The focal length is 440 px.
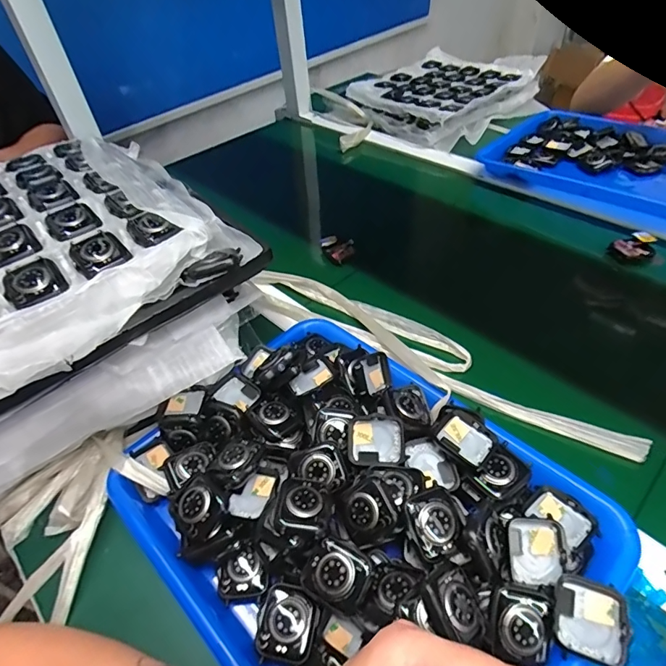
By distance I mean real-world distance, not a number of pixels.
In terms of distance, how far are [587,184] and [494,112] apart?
0.303 meters

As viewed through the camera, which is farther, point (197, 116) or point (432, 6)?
point (432, 6)

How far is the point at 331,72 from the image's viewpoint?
1.552 m

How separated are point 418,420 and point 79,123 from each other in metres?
0.655

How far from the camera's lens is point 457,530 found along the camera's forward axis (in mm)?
289

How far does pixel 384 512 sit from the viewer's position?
297 millimetres

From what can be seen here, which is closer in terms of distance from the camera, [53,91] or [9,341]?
[9,341]

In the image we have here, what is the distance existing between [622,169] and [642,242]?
167mm

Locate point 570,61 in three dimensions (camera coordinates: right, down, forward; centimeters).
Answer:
(109.4, -125.1, 203.8)

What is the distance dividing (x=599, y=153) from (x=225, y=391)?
2.058 ft

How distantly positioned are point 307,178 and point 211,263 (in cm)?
73.8

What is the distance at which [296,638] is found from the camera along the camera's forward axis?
277 millimetres

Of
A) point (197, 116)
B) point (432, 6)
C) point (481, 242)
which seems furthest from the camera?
point (432, 6)

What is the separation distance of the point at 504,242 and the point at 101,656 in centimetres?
91.3

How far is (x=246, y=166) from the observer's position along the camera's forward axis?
99.9 centimetres

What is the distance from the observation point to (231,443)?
363 mm

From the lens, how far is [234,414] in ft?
1.231

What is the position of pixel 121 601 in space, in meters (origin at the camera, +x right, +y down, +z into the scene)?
(-0.157, 0.201, 0.330)

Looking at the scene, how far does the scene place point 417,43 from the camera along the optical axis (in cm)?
178.1

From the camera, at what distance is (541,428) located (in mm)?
387

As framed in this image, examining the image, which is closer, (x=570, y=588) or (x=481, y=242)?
(x=570, y=588)

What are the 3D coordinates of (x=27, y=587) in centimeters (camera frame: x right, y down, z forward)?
(-22.6, 18.9, 32.8)

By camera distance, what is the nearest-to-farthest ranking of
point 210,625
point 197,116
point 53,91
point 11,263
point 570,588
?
point 570,588 → point 210,625 → point 11,263 → point 53,91 → point 197,116
